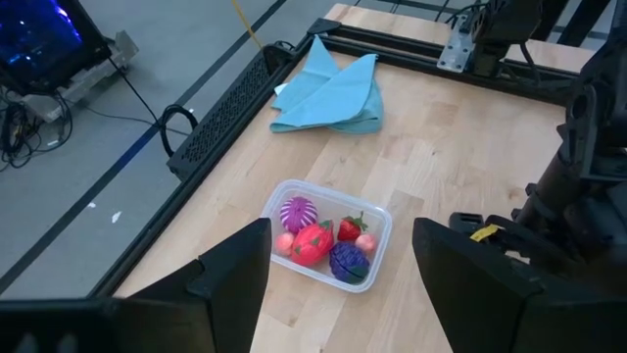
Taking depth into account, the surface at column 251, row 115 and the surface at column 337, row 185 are 23.2 centimetres apart.
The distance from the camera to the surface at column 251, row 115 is 61.8 centimetres.
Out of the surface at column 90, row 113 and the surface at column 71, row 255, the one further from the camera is the surface at column 90, row 113.
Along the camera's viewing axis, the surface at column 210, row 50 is 225.0 centimetres out.
